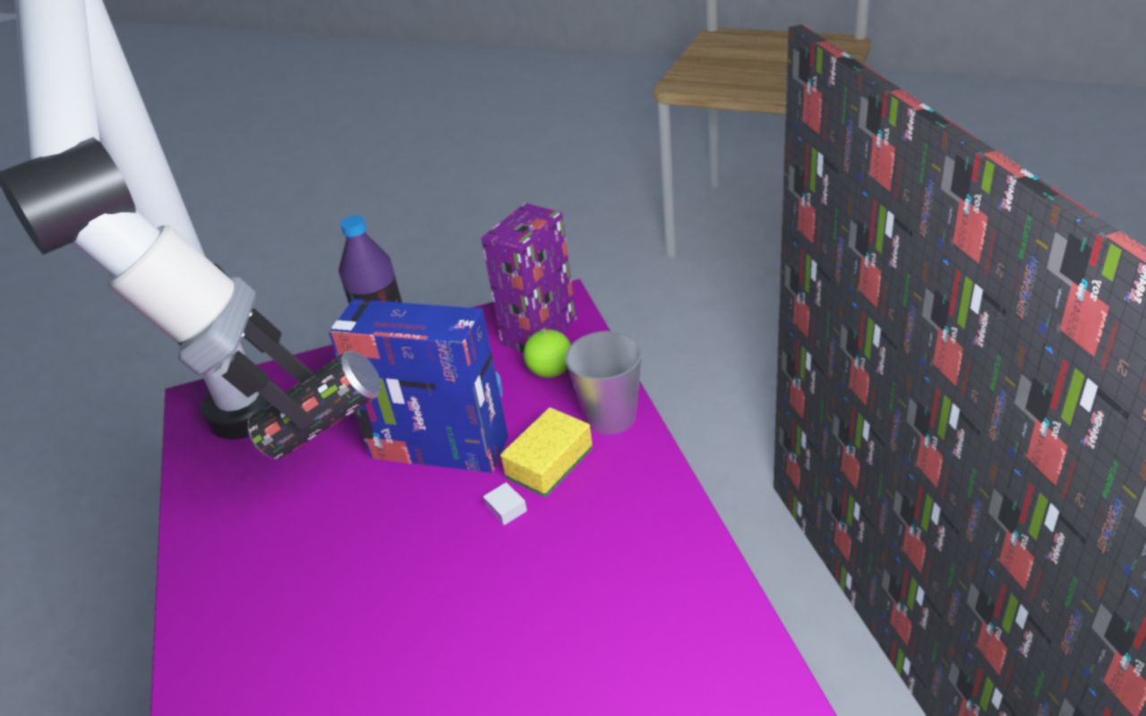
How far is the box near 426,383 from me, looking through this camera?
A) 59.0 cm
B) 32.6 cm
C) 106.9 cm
C)
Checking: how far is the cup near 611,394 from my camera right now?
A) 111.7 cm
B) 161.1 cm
A)
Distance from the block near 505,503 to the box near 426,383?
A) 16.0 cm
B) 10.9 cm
A)
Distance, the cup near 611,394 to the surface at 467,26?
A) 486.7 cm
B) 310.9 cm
B)
